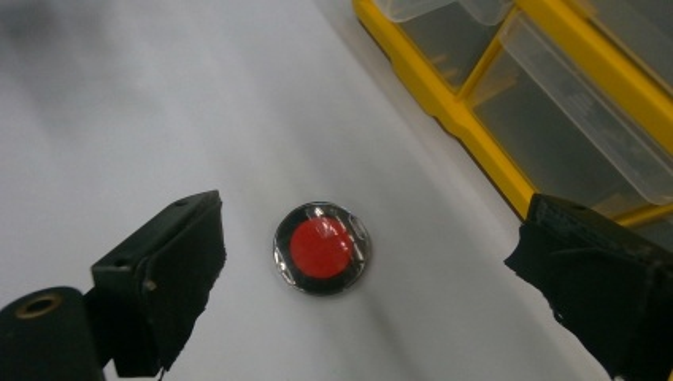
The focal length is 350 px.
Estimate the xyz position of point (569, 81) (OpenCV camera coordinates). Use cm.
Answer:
(11.5, -5.3, 16.9)

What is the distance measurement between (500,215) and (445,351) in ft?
0.340

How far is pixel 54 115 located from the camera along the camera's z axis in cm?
25.2

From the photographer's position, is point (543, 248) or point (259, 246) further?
point (259, 246)

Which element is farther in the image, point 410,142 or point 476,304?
point 410,142

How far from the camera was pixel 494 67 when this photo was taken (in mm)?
212

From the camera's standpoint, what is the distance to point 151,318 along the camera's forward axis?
0.063 m

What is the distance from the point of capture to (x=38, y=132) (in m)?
0.245

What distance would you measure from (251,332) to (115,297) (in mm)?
161

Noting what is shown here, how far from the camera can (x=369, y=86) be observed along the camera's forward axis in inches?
11.19

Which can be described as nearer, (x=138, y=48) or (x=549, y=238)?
(x=549, y=238)

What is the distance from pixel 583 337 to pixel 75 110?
32.0 cm

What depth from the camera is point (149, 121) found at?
0.843 feet

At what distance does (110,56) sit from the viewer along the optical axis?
27.7cm

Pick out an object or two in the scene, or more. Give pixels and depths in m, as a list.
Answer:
- disc (321,246): 0.222 m

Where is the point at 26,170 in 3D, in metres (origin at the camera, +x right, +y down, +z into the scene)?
(-0.212, -0.013, 0.234)

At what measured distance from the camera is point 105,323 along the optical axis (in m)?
0.063

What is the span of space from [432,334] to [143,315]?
19.2 centimetres
